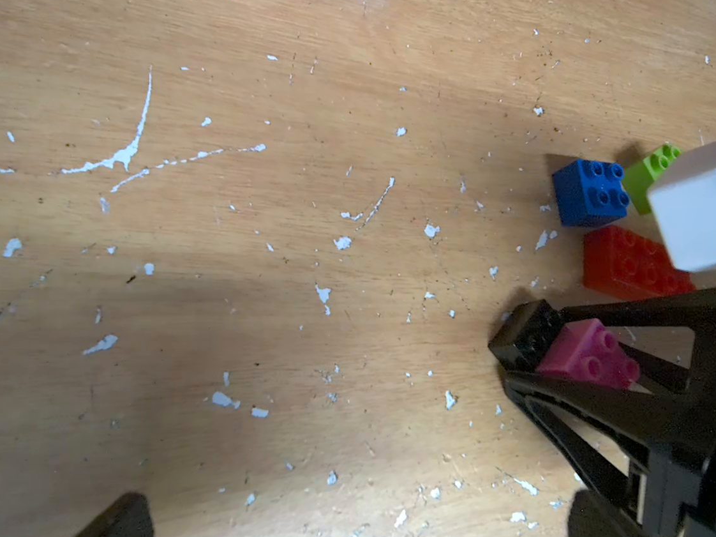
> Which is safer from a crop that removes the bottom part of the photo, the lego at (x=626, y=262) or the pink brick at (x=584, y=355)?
the lego
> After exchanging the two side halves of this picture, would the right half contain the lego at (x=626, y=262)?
no
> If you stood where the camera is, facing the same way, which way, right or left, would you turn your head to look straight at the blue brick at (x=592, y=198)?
right
